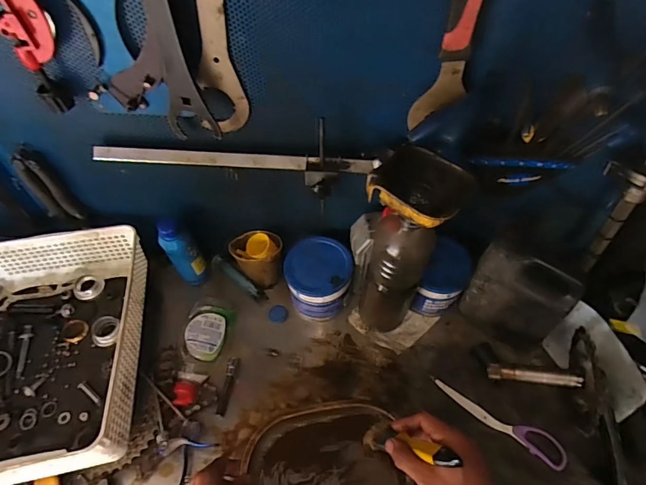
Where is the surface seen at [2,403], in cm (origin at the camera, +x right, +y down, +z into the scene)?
(-42.0, 21.1, 55.7)

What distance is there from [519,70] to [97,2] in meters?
0.420

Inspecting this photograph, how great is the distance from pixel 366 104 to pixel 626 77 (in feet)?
0.843

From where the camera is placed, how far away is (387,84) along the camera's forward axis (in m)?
0.472

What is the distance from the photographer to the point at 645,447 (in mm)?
491

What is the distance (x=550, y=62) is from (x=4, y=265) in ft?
2.573

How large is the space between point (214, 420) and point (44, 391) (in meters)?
0.227

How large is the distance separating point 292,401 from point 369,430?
4.65 inches

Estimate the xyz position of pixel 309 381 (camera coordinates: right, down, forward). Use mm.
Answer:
(-19, 209, 613)

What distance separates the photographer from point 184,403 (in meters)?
0.576

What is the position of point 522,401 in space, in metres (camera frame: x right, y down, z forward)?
(0.287, 0.229, 0.574)

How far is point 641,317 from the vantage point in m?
0.580

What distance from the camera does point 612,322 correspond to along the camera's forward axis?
58.8 cm

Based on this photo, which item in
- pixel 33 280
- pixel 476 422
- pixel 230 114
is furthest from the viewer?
pixel 33 280

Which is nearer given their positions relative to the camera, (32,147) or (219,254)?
(32,147)

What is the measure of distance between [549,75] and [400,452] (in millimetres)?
433

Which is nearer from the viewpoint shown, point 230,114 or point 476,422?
point 230,114

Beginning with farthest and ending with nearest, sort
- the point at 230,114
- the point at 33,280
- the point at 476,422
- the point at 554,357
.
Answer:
the point at 33,280 → the point at 554,357 → the point at 476,422 → the point at 230,114

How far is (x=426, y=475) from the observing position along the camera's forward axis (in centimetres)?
43.9

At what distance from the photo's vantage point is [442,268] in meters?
0.634

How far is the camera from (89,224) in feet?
2.205

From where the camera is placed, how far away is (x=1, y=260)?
25.39 inches

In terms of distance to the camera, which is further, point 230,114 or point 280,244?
point 280,244
